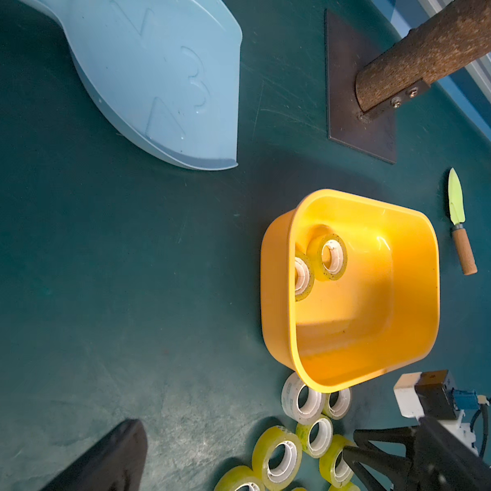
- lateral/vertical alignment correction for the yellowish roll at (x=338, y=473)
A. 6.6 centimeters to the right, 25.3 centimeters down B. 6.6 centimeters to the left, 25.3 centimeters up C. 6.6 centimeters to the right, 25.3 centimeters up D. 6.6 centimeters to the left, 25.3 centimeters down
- A.
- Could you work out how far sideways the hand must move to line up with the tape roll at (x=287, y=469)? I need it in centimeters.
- 0.6 centimeters to the right
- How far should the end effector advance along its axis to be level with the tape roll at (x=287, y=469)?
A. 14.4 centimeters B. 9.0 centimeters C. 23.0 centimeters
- B.
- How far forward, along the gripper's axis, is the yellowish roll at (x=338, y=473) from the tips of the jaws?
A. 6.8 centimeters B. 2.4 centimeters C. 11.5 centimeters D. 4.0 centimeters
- C.
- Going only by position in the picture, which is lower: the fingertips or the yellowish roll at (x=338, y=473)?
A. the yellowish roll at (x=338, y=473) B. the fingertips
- A.
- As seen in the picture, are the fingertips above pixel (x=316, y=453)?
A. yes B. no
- A.
